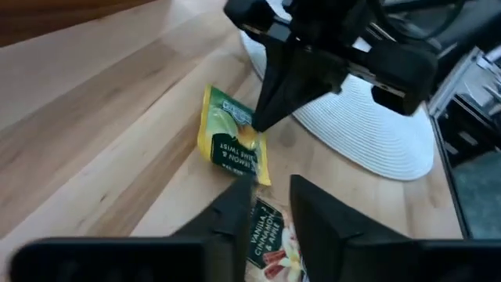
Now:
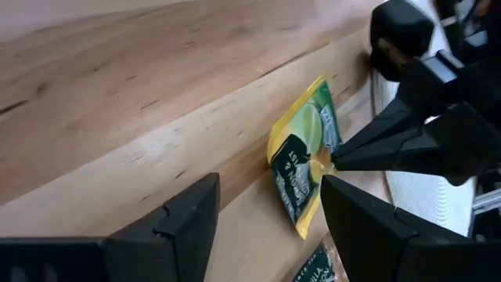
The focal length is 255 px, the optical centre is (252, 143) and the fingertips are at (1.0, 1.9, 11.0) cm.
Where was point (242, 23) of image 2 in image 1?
[112, 87]
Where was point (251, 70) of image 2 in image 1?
[134, 111]
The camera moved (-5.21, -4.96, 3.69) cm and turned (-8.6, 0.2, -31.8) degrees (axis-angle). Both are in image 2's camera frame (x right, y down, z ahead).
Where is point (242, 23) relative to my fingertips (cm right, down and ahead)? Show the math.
Same point in image 1: (112, 87)
Lens distortion: small
Without the rotation = (112, 87) rotated by (8.6, -0.2, 31.8) degrees = (166, -25)
Parallax in x = 166 - 242 = -76 px
Pixels from centre = 166 - 252 = -86 px
Depth = (focal length × move right - pixels from centre × move ahead) / parallax = (255 × (-5.21) - (-86) × 3.69) / (-76) = (-1328.55 - (-317.34)) / (-76) = -1011.21 / (-76) = 13.3 cm
Right of the camera = (x - centre x) × depth / focal length = (242 - 252) × 13.3 / 255 = -0.5 cm
Down from the camera = (y - centre y) × depth / focal length = (23 - 143) × 13.3 / 255 = -6.3 cm
Offset = (right, down, depth) - fingertips = (-0.5, -6.3, 13.3) - (1.0, 1.9, 11.0) = (-1.5, -8.2, 2.3) cm
Between the fingers? no
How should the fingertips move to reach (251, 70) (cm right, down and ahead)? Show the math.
Same point in image 1: (134, 111)
Lens distortion: small
Without the rotation = (134, 111) rotated by (8.6, -0.2, 31.8) degrees = (174, 11)
Parallax in x = 174 - 251 = -77 px
Pixels from centre = 174 - 252 = -78 px
Depth = (focal length × move right - pixels from centre × move ahead) / parallax = (255 × (-5.21) - (-78) × 3.69) / (-77) = (-1328.55 - (-287.82)) / (-77) = -1040.73 / (-77) = 13.5 cm
Right of the camera = (x - centre x) × depth / focal length = (251 - 252) × 13.5 / 255 = -0.1 cm
Down from the camera = (y - centre y) × depth / focal length = (70 - 143) × 13.5 / 255 = -3.9 cm
Offset = (right, down, depth) - fingertips = (-0.1, -3.9, 13.5) - (1.0, 1.9, 11.0) = (-1.1, -5.8, 2.5) cm
Between the fingers? no
